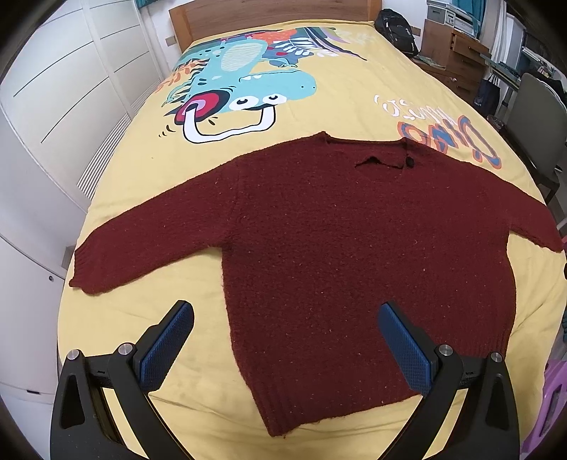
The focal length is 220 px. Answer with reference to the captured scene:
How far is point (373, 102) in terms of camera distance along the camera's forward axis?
0.52 meters

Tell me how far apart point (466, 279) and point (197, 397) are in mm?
420

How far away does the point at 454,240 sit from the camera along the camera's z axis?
0.895ft

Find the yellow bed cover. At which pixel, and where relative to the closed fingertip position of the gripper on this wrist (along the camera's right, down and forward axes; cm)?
(141,176), offset (-38.3, -19.8, 34.6)

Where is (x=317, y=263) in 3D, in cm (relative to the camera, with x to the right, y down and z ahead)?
(4.2, 3.4, 28.5)

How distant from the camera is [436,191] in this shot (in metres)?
0.32

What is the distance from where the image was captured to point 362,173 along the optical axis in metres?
0.34

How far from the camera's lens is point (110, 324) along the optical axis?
10.90 inches

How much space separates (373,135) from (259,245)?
0.34 metres

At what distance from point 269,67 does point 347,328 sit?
985 millimetres

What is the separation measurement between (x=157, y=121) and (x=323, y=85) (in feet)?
1.95

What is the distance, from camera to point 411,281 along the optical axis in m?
0.26

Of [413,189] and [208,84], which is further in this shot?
[208,84]

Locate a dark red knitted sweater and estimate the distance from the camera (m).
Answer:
(337, 247), 0.292 m

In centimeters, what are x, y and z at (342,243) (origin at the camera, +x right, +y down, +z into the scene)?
(7.9, 0.8, 29.4)

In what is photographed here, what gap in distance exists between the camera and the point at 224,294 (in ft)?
0.93

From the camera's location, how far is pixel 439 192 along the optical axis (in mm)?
314

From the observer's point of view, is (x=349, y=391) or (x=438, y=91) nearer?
(x=349, y=391)
